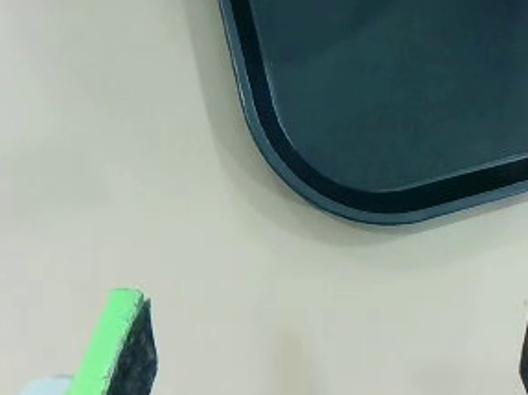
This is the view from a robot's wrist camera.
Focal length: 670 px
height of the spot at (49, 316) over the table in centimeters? approximately 0.0 cm
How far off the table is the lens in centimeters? approximately 26.8 cm
